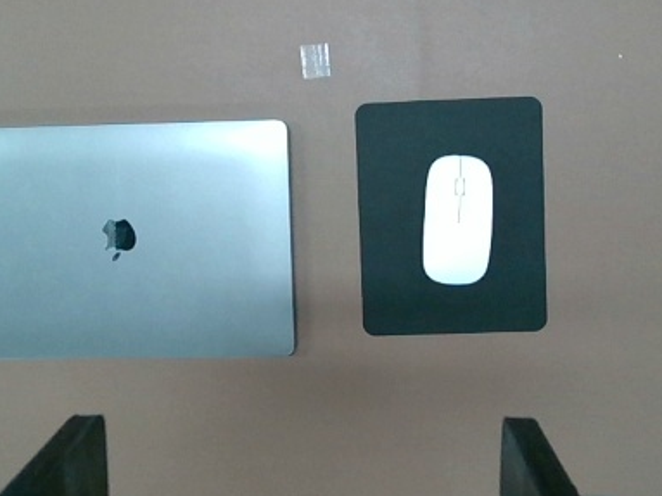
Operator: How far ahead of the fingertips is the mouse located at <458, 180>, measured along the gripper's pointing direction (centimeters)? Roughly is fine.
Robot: approximately 43 centimeters
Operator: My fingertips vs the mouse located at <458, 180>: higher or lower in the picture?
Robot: lower
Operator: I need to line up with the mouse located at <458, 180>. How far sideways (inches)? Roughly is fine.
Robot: right 4 inches
